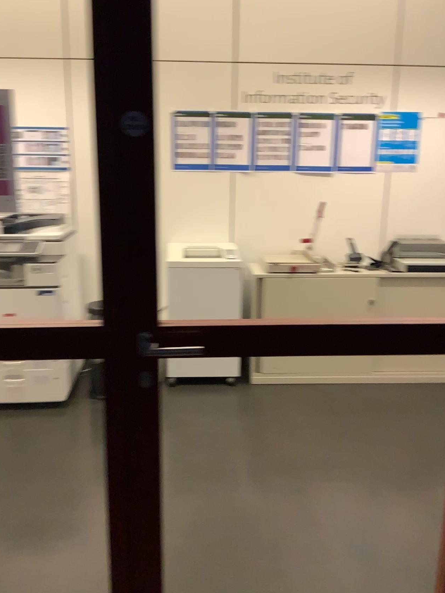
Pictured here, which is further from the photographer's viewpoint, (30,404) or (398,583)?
(30,404)

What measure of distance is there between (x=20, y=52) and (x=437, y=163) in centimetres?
302

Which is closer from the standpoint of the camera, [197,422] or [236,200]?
[197,422]

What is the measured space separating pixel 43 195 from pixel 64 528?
2.22m

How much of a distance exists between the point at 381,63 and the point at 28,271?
9.13 ft

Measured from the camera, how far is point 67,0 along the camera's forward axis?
3569 mm

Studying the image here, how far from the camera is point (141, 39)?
1294 mm

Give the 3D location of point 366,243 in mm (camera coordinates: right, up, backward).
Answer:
(1079, 403, -4208)

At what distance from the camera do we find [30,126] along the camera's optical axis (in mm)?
3671

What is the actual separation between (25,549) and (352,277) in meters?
2.55

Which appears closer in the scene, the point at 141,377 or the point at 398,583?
the point at 141,377

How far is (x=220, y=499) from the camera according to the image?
2.59 metres

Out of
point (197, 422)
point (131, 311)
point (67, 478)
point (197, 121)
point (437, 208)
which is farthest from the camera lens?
point (437, 208)

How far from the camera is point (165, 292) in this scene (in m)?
3.70

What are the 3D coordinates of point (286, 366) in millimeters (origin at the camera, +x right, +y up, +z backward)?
(442, -484, -3867)

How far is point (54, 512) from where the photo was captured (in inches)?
96.8

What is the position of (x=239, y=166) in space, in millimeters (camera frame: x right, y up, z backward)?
(121, 931, -3977)

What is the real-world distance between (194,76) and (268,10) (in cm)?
66

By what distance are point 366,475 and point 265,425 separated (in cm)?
70

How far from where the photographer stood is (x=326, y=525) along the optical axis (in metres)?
2.41

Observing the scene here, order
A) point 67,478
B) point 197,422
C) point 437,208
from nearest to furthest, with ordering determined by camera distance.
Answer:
point 67,478, point 197,422, point 437,208

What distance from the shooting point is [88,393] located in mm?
3560

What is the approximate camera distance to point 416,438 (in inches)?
124
